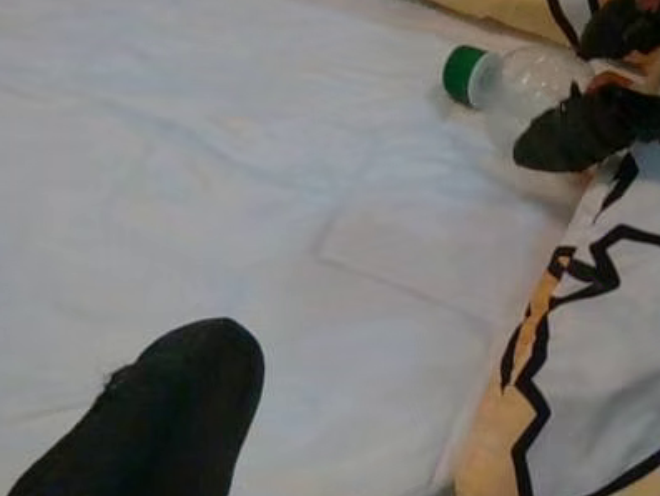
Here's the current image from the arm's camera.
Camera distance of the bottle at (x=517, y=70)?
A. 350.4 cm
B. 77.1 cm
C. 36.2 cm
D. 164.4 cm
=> C
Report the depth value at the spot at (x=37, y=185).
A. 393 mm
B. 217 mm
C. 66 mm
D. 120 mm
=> A
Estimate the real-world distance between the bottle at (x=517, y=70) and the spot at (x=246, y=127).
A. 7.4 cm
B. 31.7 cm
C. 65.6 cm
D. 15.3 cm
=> D
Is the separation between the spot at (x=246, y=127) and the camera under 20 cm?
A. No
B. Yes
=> A
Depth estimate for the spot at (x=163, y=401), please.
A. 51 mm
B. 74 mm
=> B
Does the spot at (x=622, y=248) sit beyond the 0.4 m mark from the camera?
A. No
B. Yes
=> A
